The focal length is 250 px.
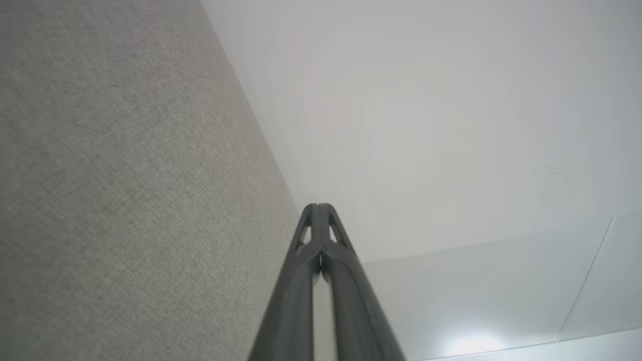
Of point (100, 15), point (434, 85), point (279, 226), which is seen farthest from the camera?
point (434, 85)

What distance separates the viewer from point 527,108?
0.462 metres

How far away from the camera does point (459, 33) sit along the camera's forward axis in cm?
41.5

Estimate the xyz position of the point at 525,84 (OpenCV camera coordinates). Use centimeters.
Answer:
(38.9, -15.9, 43.8)

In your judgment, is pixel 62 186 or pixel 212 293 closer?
pixel 62 186

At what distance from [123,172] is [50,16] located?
102 millimetres

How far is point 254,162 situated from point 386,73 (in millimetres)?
313

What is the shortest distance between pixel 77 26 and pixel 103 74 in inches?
1.29

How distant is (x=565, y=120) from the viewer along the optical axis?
46.9cm

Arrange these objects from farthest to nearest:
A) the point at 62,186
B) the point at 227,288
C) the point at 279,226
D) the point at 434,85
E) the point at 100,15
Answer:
the point at 434,85, the point at 279,226, the point at 227,288, the point at 100,15, the point at 62,186

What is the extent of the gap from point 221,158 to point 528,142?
1.978 feet

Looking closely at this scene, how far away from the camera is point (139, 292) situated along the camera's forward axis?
0.150 m

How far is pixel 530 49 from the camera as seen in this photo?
0.408m

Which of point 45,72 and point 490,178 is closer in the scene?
point 45,72

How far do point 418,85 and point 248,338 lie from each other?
1.600 ft

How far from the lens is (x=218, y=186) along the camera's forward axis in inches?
9.69

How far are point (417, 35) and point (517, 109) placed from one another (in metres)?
0.252

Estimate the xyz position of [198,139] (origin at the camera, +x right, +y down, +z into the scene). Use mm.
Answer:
(-115, -30, 237)

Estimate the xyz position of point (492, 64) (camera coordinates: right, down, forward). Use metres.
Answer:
(0.318, -0.191, 0.432)

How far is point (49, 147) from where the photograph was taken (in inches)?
4.79

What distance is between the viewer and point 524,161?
1.725ft

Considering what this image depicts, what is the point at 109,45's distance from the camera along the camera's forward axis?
6.68 inches

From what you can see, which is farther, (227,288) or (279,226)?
(279,226)
